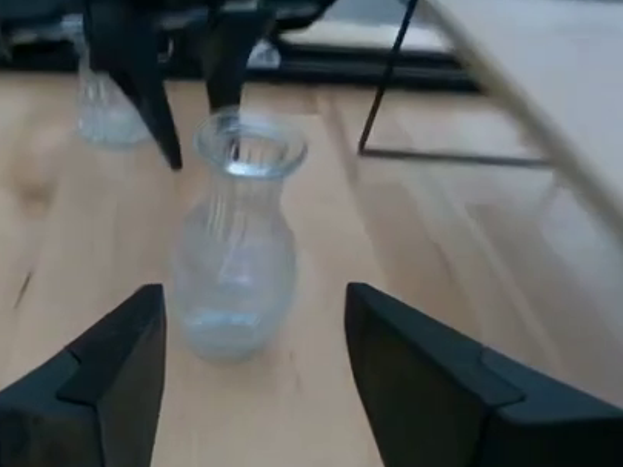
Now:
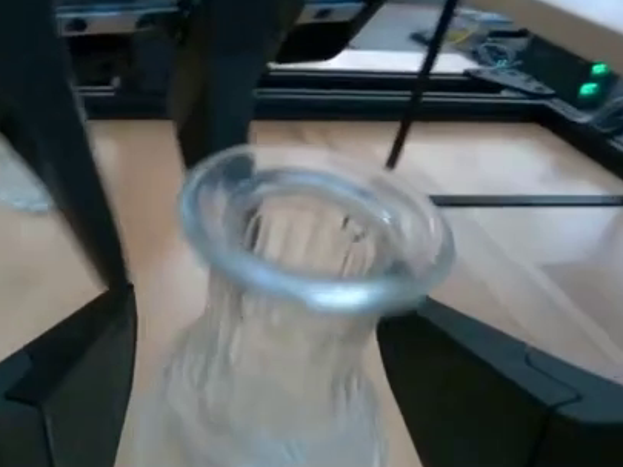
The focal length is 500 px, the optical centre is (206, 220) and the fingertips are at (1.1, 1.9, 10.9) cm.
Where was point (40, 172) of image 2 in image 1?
[139, 107]
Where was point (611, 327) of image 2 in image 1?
[501, 247]
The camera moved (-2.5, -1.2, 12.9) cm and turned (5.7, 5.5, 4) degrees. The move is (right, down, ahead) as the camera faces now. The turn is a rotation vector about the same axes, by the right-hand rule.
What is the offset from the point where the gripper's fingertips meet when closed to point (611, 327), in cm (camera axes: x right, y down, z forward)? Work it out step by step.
Match in image 1: (501, 247)
Lens distortion: small
With the camera's turn undone = (501, 247) rotated by (-5.7, -5.5, -4) degrees = (444, 276)
Shift in x = 444 − 611 = -167 px
Pixels from centre = 444 − 206 = 238 px
Depth = (focal length × move right − pixels from centre × move ahead) / shift = (500 × (-2.5) − 238 × 12.9) / (-167) = (-1250 − 3070.2) / (-167) = -4320.2 / (-167) = 25.9 cm
Right of the camera ≈ 21.3 cm
Down from the camera ≈ 5.6 cm
Offset = (right, down, depth) − fingertips = (21.3, 5.6, 25.9) − (1.1, 1.9, 10.9) = (20.2, 3.7, 15.0) cm
Between the fingers? no
